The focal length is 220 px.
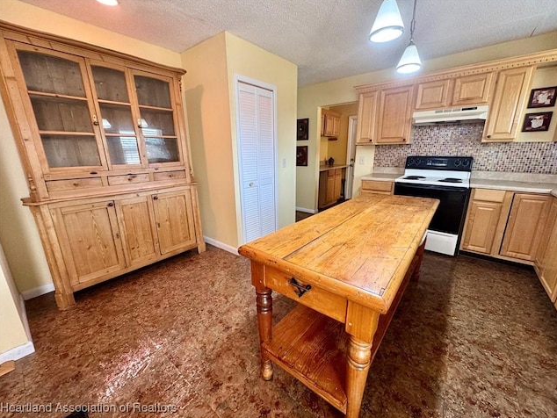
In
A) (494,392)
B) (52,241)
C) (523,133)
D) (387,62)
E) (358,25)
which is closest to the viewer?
(494,392)

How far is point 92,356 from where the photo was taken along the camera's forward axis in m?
1.48

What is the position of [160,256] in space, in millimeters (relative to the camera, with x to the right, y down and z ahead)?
(-1332, 540, 2502)

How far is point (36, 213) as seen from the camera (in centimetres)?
174

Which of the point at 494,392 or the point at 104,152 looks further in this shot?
the point at 104,152

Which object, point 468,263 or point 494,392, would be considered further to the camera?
point 468,263

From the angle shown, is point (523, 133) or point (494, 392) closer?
point (494, 392)

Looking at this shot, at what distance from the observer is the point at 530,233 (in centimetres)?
234

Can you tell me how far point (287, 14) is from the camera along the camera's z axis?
79.9 inches

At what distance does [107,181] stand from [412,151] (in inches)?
152

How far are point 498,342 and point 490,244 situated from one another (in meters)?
1.48

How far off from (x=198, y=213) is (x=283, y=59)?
7.71ft

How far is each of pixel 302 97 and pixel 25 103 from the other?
385cm

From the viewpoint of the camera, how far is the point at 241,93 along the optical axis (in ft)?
8.38

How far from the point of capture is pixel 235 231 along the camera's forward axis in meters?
2.86

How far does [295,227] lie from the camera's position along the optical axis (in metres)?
1.31

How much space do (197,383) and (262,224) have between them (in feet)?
6.74

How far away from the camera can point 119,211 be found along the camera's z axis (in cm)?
214

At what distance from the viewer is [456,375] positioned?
132 centimetres

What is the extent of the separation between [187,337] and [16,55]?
2.35 meters

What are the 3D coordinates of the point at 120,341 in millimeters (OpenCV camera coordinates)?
(-1133, 950, 1595)

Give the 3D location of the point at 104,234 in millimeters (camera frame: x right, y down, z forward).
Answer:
(-1624, 243, 2078)

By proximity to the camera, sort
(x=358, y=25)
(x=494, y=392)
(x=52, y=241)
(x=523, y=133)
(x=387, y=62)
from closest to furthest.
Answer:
(x=494, y=392), (x=52, y=241), (x=358, y=25), (x=523, y=133), (x=387, y=62)
